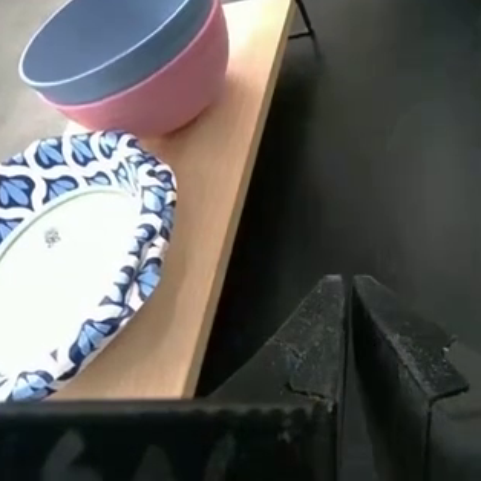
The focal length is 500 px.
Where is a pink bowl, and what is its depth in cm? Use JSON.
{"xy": [158, 83], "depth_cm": 31.7}
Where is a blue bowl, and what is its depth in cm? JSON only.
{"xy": [117, 23], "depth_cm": 40.3}
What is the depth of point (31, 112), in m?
2.347
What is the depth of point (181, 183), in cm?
35.6
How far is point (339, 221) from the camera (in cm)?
34.9
